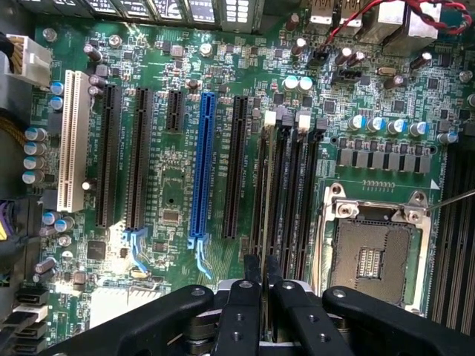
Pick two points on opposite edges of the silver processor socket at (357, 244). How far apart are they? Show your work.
Physical size ≈ 7.6 cm
Endpoints: (316, 240), (426, 252)
Apparent size = √((426 - 316)² + (252 - 240)²) = 111 px
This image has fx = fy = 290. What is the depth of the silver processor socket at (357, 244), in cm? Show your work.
Distance = focal length × physical size / apparent size = 290 × 7.6 / 111 = 19.9 cm
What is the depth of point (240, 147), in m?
0.184
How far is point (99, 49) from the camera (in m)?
0.184
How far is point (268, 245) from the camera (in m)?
0.189
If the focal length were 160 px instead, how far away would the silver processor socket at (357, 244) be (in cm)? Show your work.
Distance = focal length × physical size / apparent size = 160 × 7.6 / 111 = 11.0 cm
